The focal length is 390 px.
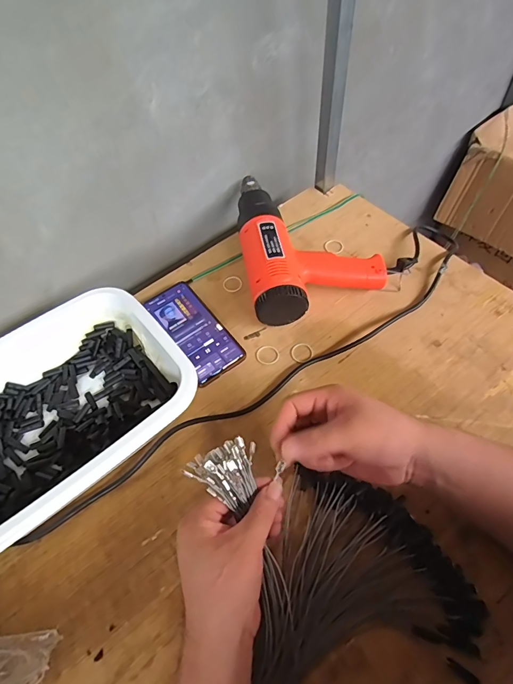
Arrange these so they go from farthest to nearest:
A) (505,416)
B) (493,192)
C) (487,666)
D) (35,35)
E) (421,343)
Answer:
1. (493,192)
2. (421,343)
3. (505,416)
4. (35,35)
5. (487,666)

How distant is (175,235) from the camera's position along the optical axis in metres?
0.65

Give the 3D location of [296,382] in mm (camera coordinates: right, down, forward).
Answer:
(51, 52, 497)

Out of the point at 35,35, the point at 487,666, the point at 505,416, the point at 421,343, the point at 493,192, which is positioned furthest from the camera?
the point at 493,192

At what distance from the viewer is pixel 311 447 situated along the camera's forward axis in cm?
34.6

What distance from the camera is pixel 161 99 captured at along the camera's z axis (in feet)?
1.65

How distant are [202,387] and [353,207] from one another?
404mm

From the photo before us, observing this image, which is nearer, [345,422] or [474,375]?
[345,422]

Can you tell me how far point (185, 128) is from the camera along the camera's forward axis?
0.55 m

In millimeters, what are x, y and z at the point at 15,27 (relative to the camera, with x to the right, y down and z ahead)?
(-230, -300, 374)

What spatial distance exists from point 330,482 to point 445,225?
41.86 inches

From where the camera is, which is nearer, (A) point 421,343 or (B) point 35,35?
(B) point 35,35

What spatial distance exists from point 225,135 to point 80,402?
0.45 metres

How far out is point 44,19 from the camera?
15.07 inches

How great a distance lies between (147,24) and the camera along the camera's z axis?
0.45 metres

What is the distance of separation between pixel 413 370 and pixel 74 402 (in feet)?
1.38

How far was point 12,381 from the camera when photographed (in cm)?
48.4

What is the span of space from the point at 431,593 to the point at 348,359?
0.26 meters

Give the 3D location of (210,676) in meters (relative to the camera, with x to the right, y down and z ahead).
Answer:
(-0.032, 0.235, 0.275)

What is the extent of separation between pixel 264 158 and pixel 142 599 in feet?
2.12

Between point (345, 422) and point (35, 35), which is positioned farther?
point (35, 35)

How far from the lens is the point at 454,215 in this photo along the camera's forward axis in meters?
1.19

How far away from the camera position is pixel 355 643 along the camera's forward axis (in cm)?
35.4
